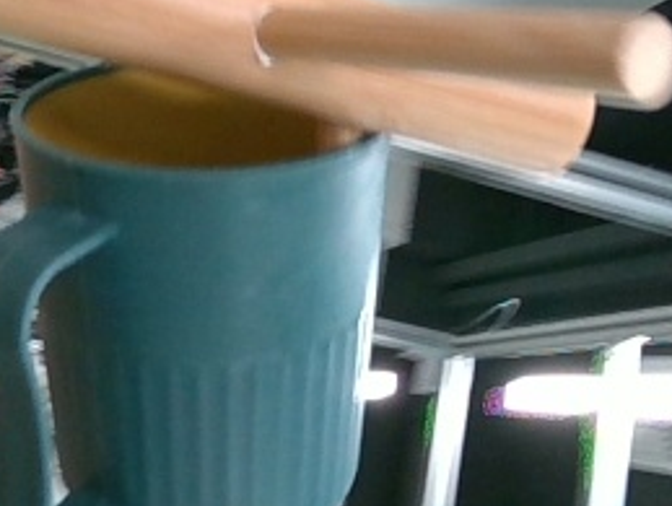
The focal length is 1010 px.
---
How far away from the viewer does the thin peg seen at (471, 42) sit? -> 13.5 cm, roughly.
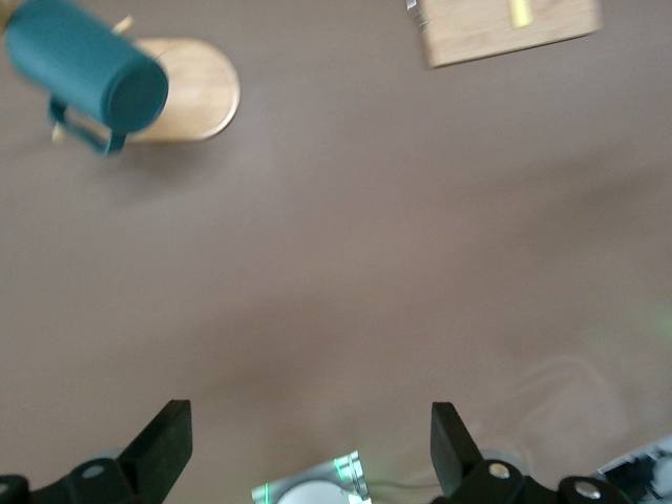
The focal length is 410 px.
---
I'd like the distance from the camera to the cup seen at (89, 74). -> 33.9 cm, roughly.
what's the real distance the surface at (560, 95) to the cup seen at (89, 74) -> approx 74.5 cm
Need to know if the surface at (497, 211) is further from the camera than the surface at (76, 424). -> Yes
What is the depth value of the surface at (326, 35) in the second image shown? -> 62.6 cm, roughly.
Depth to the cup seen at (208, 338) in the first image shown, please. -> Around 18.6 cm.
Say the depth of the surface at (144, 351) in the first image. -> Roughly 18.5 cm from the viewpoint.
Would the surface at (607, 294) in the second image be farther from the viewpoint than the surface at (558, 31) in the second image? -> Yes
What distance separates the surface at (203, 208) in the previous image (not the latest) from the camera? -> Its depth is about 17.5 cm.
